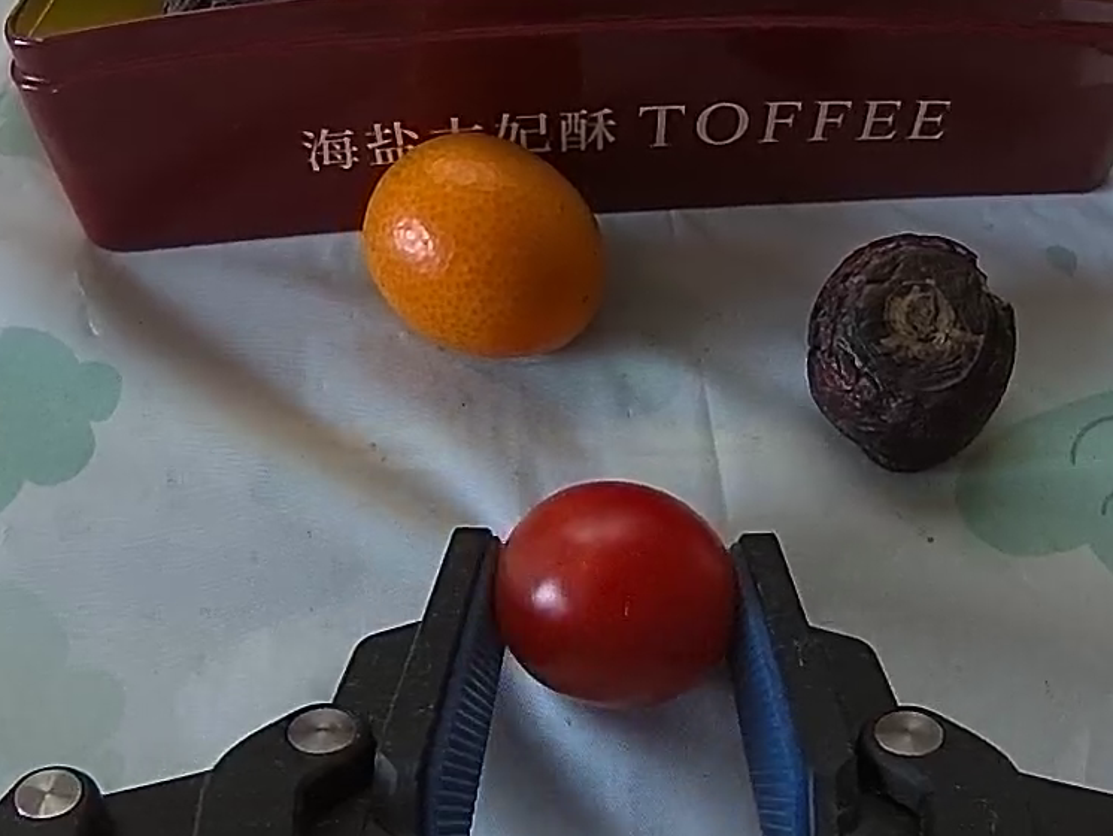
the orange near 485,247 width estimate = 4 cm
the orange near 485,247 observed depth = 14 cm
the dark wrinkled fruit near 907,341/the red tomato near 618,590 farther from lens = the dark wrinkled fruit
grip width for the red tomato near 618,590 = 3 cm
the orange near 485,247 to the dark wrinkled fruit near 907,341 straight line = 7 cm
